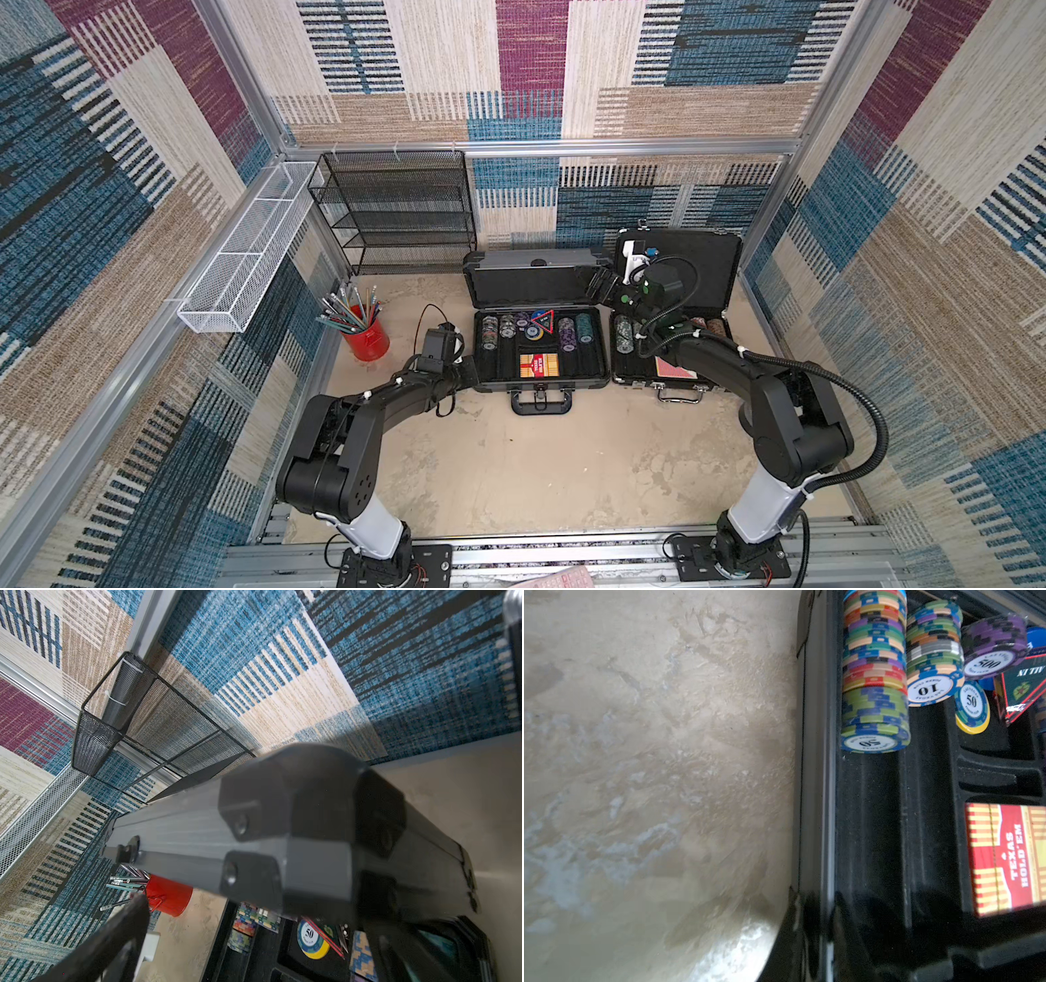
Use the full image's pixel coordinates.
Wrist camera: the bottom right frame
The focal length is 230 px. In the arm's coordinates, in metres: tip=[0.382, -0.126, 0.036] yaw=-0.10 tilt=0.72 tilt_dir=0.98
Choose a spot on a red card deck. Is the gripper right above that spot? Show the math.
Red card deck: pixel (1010, 857)
Where the gripper would land: (818, 901)
Error right in the image ≈ 0.136 m
Error up in the image ≈ 0.007 m
Image right, in the arm's axes = (cos(yaw), sin(yaw)) = (cos(-0.10), sin(-0.10)) = (0.995, -0.100)
Image up, in the arm's axes = (-sin(yaw), cos(yaw)) = (0.100, 0.995)
Move = error right * image right + error up * image up = 0.136 * (0.995, -0.100) + 0.007 * (0.100, 0.995) = (0.136, -0.007) m
Target = tip + move = (0.382, -0.126) + (0.136, -0.007) = (0.518, -0.133) m
Length of the move = sqrt(0.136^2 + (-0.007)^2) = 0.136 m
Lined up (within 0.02 m)? 0.136 >= 0.02, so no
